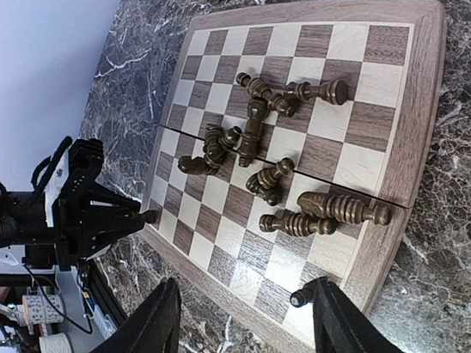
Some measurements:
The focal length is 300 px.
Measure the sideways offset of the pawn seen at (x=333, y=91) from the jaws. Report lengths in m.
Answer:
0.057 m to the right
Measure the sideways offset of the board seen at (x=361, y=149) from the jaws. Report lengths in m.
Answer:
0.076 m to the right
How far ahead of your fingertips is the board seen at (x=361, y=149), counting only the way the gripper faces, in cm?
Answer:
about 10.4 cm
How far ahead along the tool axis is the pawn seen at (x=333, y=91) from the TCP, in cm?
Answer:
about 12.2 cm
